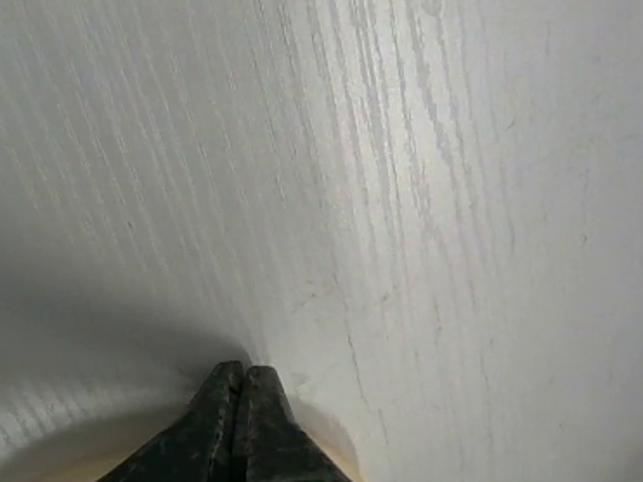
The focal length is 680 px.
Camera-to-surface at x=434, y=295 range? Answer in a sentence.
=> The surface at x=434, y=295 is at a depth of 6.4 inches.
Roughly how far is the surface at x=434, y=295 from the surface at x=205, y=92 in the actual scene? Answer in a sentence.
=> The 3D distance between the surface at x=434, y=295 and the surface at x=205, y=92 comes to 2.9 inches.
Has the surface at x=285, y=84 got more than 2 inches of space between it and the camera? Reply YES or NO.
=> YES
Estimate, in the real 3D scene, the distance from the surface at x=342, y=352 to the surface at x=387, y=111. Answer in a sentence.
=> The actual distance between the surface at x=342, y=352 and the surface at x=387, y=111 is close to 2.2 inches.
Depth estimate for the surface at x=387, y=111, please. Answer in a sentence.
=> The surface at x=387, y=111 sits 5.4 inches from the camera.
Taking depth into account, what's the distance between the surface at x=212, y=30 and the surface at x=285, y=84? Answer in a sentence.
=> The distance of the surface at x=212, y=30 from the surface at x=285, y=84 is about 0.7 inches.
Quick one: depth of the surface at x=538, y=449? Answer in a sentence.
=> The depth of the surface at x=538, y=449 is 8.2 inches.
What's the depth to the surface at x=342, y=352? Answer in a sentence.
=> The z-distance from the camera to the surface at x=342, y=352 is 6.2 inches.
